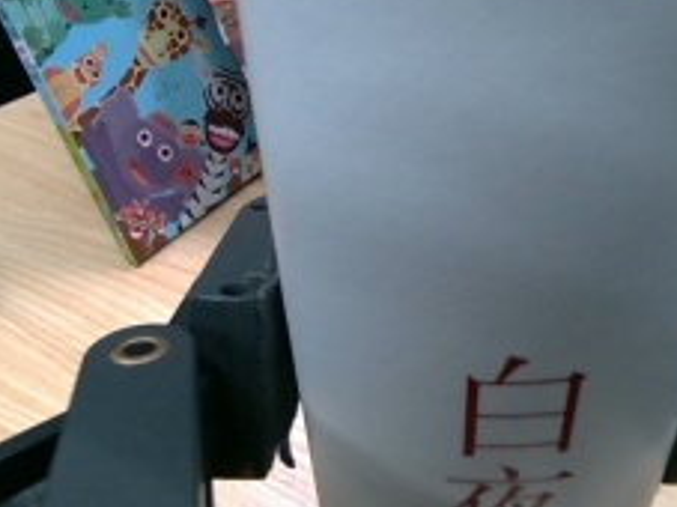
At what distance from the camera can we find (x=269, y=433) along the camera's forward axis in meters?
0.085

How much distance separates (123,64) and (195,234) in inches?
4.04

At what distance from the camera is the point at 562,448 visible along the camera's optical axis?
0.068 meters

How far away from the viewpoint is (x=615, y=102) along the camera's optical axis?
1.84 inches

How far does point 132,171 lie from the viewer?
35.5 cm

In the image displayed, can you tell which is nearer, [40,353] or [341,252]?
[341,252]

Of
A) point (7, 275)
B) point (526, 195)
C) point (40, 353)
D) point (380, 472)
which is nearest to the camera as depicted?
point (526, 195)

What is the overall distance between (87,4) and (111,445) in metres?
0.312

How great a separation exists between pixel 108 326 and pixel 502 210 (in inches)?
12.06

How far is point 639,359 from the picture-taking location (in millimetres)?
63

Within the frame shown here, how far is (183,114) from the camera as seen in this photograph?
37.6cm

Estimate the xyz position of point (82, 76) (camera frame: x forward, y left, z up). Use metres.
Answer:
(0.324, 0.126, 0.088)

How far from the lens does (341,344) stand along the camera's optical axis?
0.222 ft

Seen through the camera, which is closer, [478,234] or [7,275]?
[478,234]

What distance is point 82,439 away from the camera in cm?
6.1

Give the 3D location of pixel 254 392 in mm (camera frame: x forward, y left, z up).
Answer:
(82, 10, -17)

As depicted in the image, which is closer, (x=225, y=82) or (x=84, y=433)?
(x=84, y=433)

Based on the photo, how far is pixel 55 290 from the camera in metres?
0.357

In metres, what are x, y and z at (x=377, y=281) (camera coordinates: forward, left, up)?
(0.061, -0.004, -0.003)

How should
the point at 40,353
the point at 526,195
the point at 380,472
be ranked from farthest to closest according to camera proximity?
the point at 40,353, the point at 380,472, the point at 526,195

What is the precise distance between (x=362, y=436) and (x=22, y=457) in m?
0.035

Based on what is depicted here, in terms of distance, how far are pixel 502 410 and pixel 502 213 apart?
0.023 meters

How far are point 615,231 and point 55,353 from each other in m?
0.311
